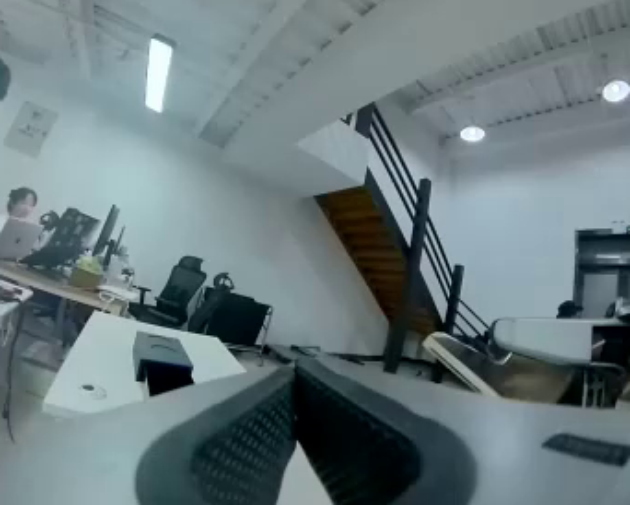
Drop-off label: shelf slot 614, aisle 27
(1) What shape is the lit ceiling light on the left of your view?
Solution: It is a long, thin rectangle.
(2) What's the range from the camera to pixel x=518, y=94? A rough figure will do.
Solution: 5.0 meters
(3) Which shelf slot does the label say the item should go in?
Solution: It should go in shelf slot 614.
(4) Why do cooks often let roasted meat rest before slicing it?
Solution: Resting helps the meat hold on to its juices when it is cut.
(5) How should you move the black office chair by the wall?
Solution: Roll it slowly by its backrest.
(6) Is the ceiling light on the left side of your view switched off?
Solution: No, that light is on.
